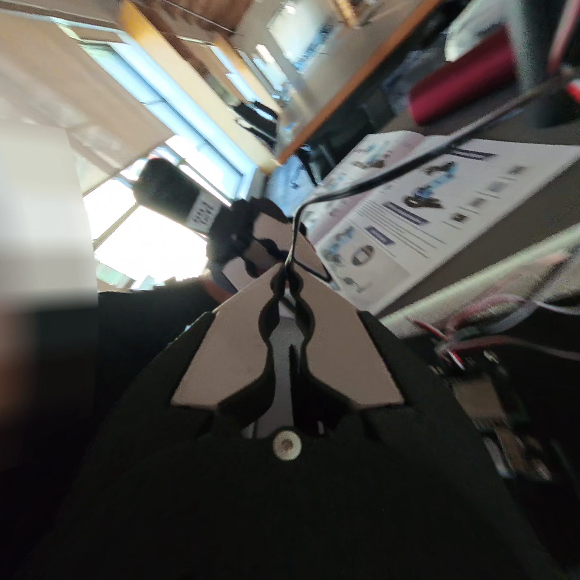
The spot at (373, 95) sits 0.832 m from the camera.
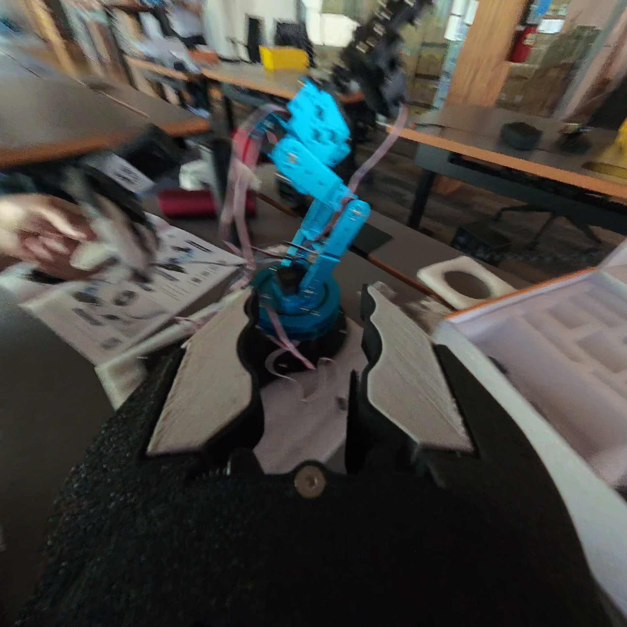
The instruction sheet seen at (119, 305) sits 0.425 m from the camera.
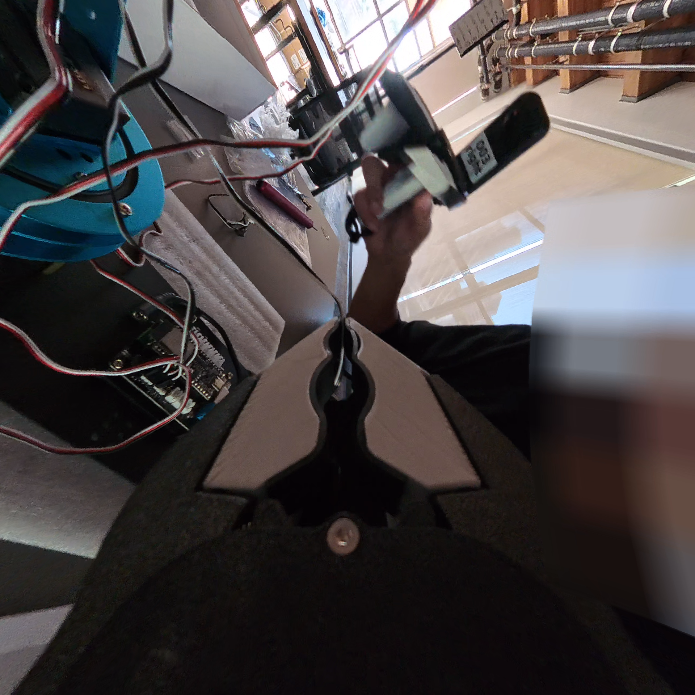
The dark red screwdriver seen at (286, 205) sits 0.517 m from the camera.
